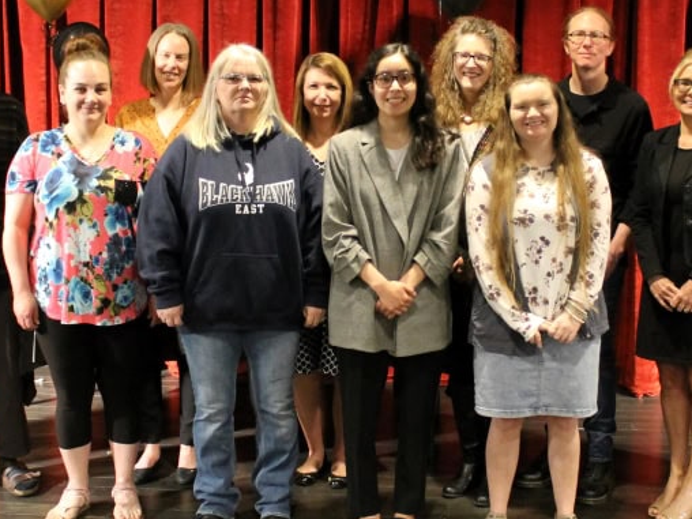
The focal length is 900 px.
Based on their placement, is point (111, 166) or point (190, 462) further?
point (190, 462)

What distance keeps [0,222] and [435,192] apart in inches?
60.5

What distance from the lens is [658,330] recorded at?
9.31ft

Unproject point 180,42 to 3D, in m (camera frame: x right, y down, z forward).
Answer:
(-0.59, -0.78, 3.29)

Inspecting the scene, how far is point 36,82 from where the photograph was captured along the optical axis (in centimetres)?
485

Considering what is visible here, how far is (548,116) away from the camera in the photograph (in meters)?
2.50

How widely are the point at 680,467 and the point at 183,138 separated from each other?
193 centimetres

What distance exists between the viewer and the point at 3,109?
3143 millimetres

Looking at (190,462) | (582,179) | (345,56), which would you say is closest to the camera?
(582,179)

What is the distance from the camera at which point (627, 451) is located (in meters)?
3.56

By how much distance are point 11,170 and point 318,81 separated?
3.39 ft

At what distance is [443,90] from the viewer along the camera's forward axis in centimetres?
298

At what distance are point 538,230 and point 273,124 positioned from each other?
854 millimetres

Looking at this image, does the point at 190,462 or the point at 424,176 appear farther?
the point at 190,462

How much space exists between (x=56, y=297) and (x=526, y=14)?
2.70 m

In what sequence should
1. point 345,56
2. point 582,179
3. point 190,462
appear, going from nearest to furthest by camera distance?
point 582,179, point 190,462, point 345,56

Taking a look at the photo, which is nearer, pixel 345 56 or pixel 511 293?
pixel 511 293

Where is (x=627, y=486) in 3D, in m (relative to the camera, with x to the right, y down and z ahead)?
(1.01, 0.82, 3.18)

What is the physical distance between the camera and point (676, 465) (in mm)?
2957

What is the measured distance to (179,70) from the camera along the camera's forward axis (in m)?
3.30

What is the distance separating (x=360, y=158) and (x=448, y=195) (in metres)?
0.28

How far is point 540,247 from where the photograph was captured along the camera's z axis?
252cm

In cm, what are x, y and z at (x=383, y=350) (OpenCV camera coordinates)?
(11, 27, 264)
